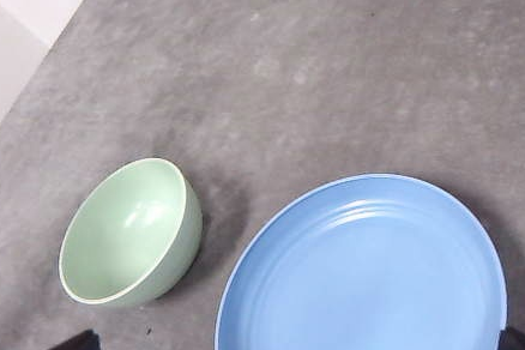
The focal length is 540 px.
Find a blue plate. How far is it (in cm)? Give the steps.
Location: (364, 305)
Edges: (217, 326), (504, 326)
Apparent span = 504 − 217 = 287 px
True span ≈ 18.8 cm
Depth = focal length × true span ÷ apparent span = 540 × 18.8 ÷ 287 = 35.4 cm
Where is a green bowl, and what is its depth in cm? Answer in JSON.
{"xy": [133, 236], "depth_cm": 52.4}
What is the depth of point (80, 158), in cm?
64.3
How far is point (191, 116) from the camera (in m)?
0.575
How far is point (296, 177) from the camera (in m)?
0.457
